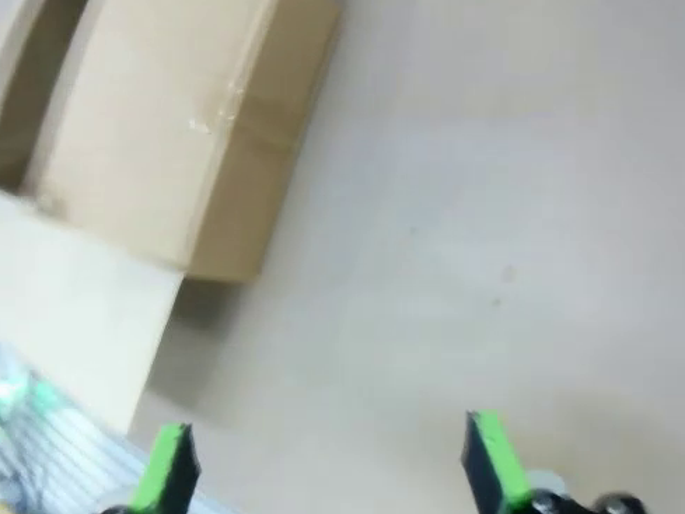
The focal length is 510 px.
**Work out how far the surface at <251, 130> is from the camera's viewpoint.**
Approximately 35.2 cm.

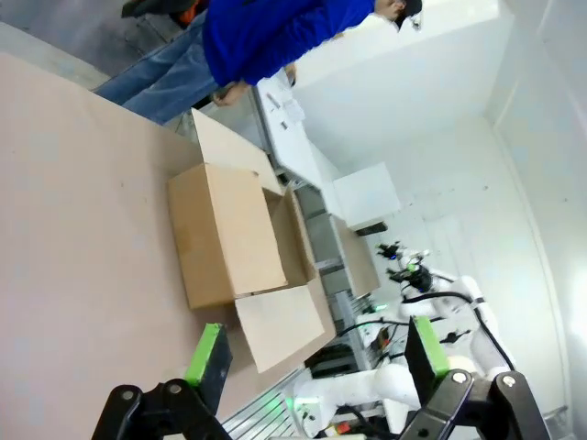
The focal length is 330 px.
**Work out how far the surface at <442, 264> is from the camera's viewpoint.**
Approximately 309.6 cm.

